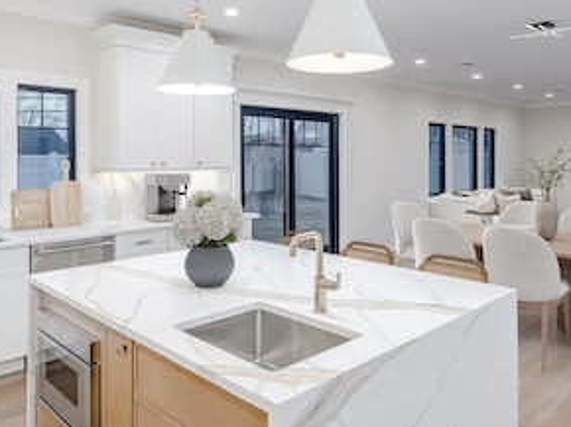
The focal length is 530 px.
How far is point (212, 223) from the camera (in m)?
2.094
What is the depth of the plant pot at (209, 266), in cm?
212.1
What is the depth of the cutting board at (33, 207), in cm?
382.2
